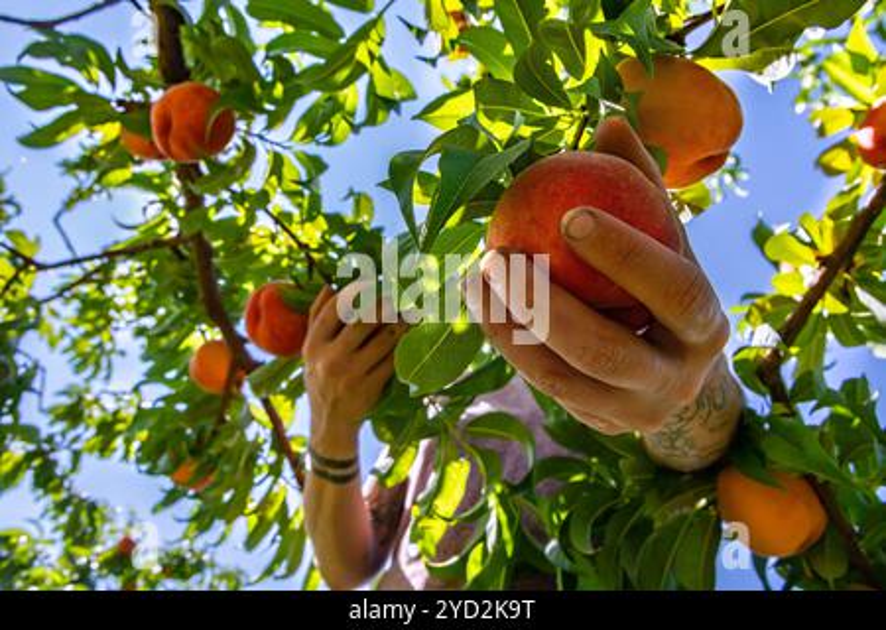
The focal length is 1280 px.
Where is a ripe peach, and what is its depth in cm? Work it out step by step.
Position in the image: (571, 191)
Endpoints: (508, 188), (678, 249)
Size in pixels = sqrt((678 - 508)**2 + (249 - 188)**2) = 181 px
Actual size ~ 7.8 cm
Distance from the camera = focal length * actual size / size in pixels = 1280 * 7.8 / 181 = 55.2 cm
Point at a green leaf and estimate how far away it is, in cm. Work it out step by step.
Position in the image: (465, 182)
Endpoints: (422, 241), (528, 140)
Size in pixels = sqrt((528 - 422)**2 + (241 - 140)**2) = 146 px
Actual size ~ 6.1 cm
Distance from the camera = focal length * actual size / size in pixels = 1280 * 6.1 / 146 = 53.5 cm
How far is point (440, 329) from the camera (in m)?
0.666
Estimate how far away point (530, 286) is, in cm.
54.4
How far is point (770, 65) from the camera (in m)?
0.647
